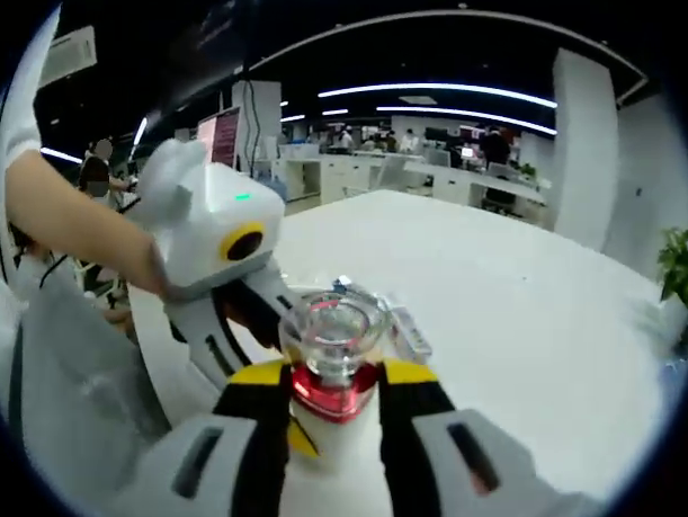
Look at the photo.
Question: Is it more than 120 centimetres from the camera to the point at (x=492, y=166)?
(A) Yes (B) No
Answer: A

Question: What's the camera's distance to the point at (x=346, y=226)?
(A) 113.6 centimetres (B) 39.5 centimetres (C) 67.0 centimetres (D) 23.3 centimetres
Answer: C

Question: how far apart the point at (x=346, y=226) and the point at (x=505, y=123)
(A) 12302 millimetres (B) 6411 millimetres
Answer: B

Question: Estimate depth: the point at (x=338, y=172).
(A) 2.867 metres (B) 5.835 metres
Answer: A

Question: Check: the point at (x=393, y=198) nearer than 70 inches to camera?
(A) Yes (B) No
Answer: A

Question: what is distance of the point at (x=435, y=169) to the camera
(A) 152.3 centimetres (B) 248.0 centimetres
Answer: B

